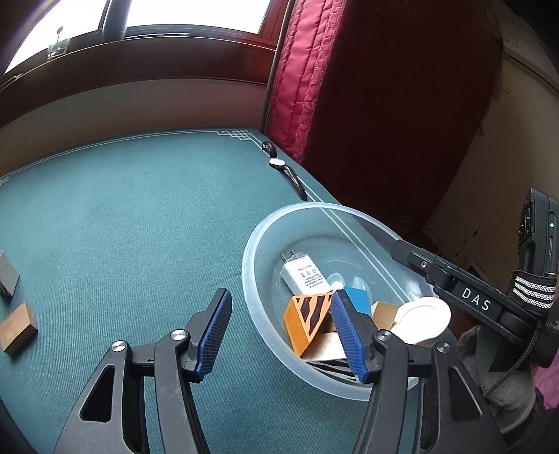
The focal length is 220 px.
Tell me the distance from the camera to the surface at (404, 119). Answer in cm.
44.4
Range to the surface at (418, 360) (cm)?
6.1
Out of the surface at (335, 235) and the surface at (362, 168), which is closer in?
surface at (335, 235)
